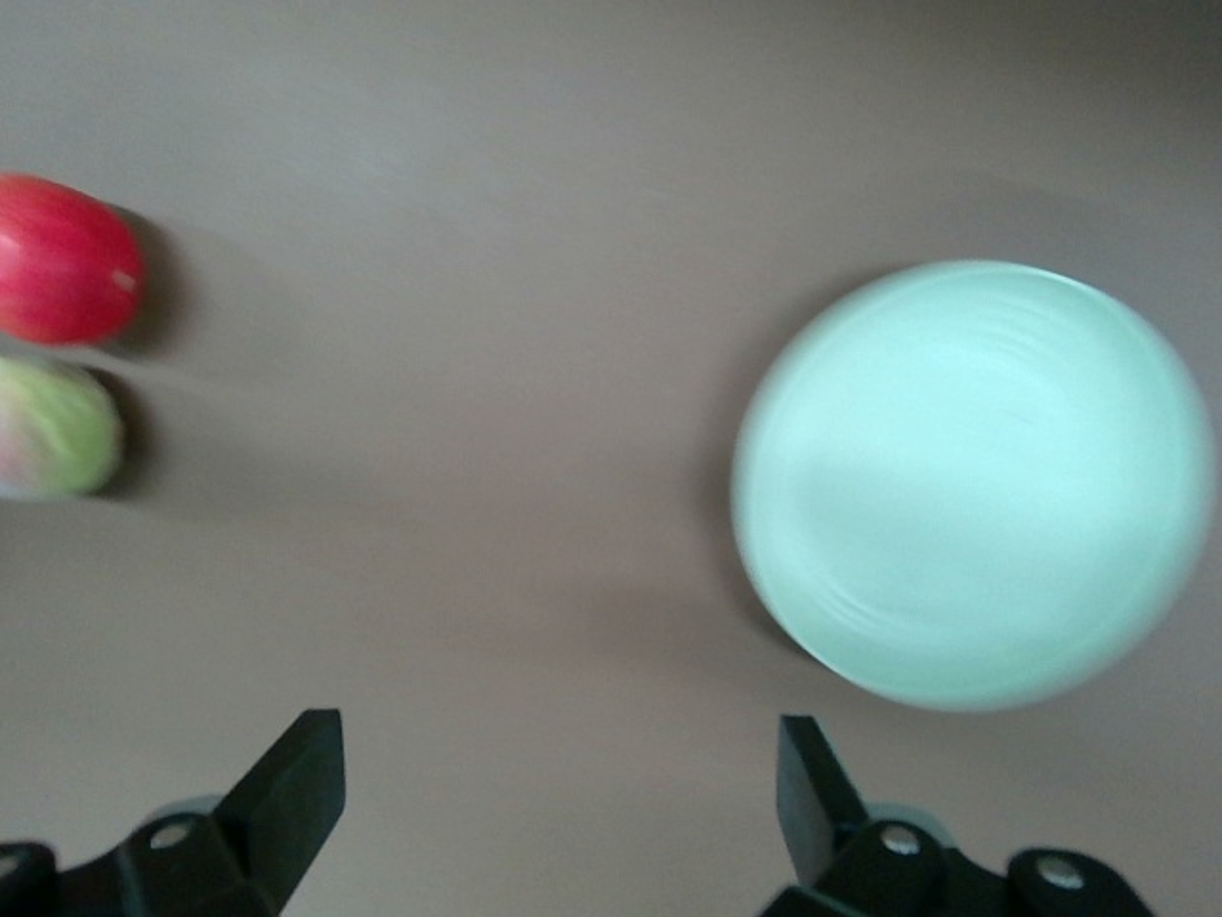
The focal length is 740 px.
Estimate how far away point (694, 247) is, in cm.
37.4
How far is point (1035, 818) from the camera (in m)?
0.424
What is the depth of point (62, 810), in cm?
45.2
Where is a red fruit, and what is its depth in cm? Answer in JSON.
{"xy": [69, 256], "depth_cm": 33.1}
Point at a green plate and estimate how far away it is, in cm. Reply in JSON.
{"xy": [974, 463], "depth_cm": 38.3}
